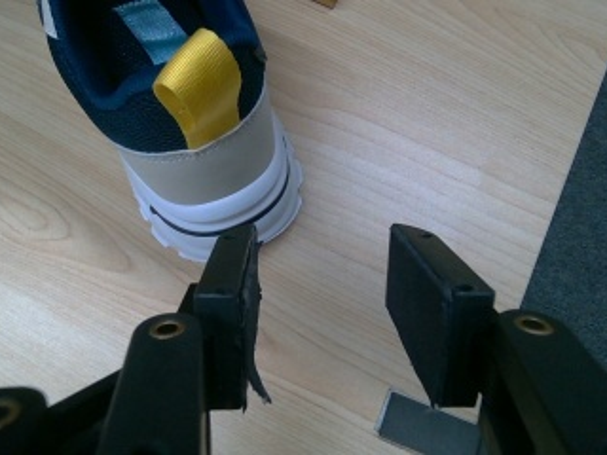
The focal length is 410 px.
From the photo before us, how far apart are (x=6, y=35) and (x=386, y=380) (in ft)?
0.932

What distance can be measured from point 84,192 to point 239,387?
6.94 inches

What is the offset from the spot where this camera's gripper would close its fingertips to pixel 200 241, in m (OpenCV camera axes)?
(-0.051, 0.000, 0.070)

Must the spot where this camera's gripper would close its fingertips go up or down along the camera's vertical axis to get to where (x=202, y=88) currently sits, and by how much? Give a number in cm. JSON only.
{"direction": "up", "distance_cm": 4.3}

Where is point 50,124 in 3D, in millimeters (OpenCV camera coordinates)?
(-139, -57, 221)

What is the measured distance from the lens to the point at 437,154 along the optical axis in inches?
8.93

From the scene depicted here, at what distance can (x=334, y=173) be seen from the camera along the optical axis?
0.727 feet

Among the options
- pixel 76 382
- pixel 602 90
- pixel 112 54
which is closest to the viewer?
pixel 112 54

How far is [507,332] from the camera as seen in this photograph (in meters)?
0.069

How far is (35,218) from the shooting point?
208 millimetres

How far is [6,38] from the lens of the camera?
23.2 cm

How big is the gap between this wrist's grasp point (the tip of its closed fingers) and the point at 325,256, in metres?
0.098

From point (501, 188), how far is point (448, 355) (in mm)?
173

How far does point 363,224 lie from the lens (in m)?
0.215

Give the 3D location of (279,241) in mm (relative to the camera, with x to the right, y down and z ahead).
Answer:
(-12, 7, 211)

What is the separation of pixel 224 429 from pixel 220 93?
150 mm

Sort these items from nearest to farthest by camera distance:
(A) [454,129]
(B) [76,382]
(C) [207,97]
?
(C) [207,97] → (B) [76,382] → (A) [454,129]

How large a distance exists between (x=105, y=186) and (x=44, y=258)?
47 millimetres

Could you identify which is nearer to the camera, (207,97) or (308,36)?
(207,97)

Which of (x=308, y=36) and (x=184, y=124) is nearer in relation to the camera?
(x=184, y=124)

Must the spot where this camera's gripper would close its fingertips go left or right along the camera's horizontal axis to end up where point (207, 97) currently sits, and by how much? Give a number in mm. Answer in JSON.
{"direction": "left", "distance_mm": 31}

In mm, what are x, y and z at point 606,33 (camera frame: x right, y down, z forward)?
(181, -116, 251)

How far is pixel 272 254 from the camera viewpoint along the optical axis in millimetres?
209

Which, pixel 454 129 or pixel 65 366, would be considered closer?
pixel 65 366

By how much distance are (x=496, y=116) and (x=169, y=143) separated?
0.184 metres

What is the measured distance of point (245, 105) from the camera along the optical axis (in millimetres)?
142

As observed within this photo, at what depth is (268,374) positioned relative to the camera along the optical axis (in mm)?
195
